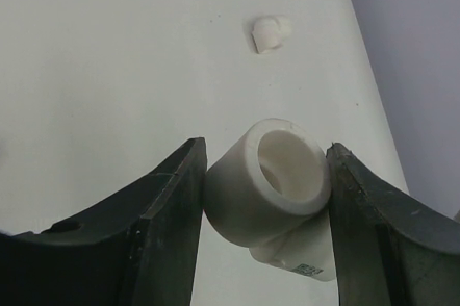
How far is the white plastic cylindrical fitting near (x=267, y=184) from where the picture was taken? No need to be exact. ~12cm.
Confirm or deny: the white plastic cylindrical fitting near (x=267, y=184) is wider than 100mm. No.
